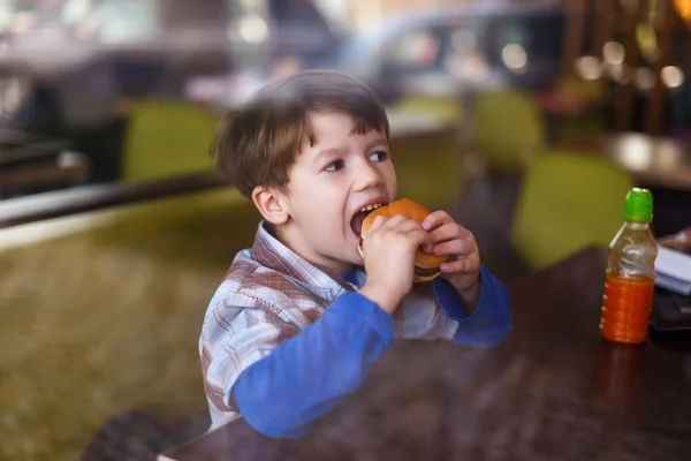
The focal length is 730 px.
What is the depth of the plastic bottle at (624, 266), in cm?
100.7
